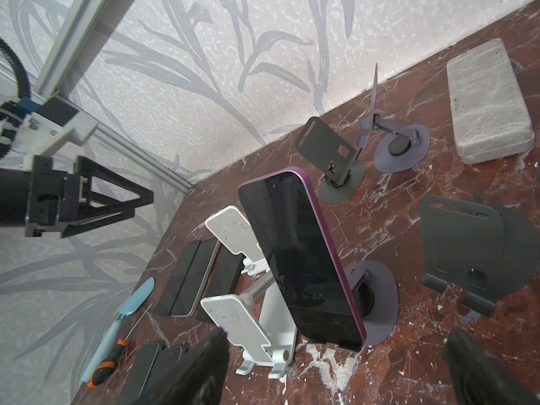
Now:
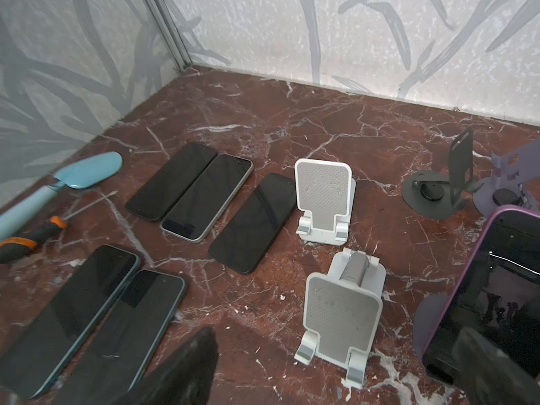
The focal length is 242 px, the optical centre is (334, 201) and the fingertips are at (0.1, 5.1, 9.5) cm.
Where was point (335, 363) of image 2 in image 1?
[267, 365]
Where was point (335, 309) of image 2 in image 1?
[228, 319]
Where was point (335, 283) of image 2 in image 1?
[212, 300]
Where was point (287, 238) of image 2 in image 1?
[243, 279]
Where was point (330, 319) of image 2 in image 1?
[234, 329]
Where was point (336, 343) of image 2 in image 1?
[253, 347]
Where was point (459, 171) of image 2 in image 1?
[329, 154]
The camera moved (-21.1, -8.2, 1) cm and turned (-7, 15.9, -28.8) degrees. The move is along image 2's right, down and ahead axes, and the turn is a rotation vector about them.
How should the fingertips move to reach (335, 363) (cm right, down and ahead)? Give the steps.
Same point in image 1: (267, 365)
Lens distortion: small
Corrected for the turn = (267, 365) rotated by (7, -15.9, 28.8) degrees = (121, 276)
Shift in x = 121 - 335 = -214 px
Pixels from centre = 121 - 334 = -213 px
Depth = (focal length * move right - pixels from centre * move ahead) / shift = (242 * (-21.1) - (-213) * 1) / (-214) = (-5106.2 - (-213)) / (-214) = -4893.2 / (-214) = 22.9 cm
Right of the camera ~ 0.1 cm
Down from the camera ~ 14.3 cm
Offset = (right, down, depth) - fingertips = (0.1, 14.3, 22.9) - (0.1, 5.1, 9.5) = (0.0, 9.2, 13.4) cm
Between the fingers? no
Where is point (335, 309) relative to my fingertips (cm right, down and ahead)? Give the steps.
Same point in image 1: (228, 319)
Lens distortion: small
Corrected for the turn = (228, 319) rotated by (7, -15.9, 28.8) degrees = (95, 213)
Shift in x = 95 - 335 = -240 px
Pixels from centre = 95 - 334 = -239 px
Depth = (focal length * move right - pixels from centre * move ahead) / shift = (242 * (-21.1) - (-239) * 1) / (-240) = (-5106.2 - (-239)) / (-240) = -4867.2 / (-240) = 20.3 cm
Right of the camera ~ 0.0 cm
Down from the camera ~ 8.4 cm
Offset = (right, down, depth) - fingertips = (0.0, 8.4, 20.3) - (0.1, 5.1, 9.5) = (-0.1, 3.3, 10.8) cm
Between the fingers? no
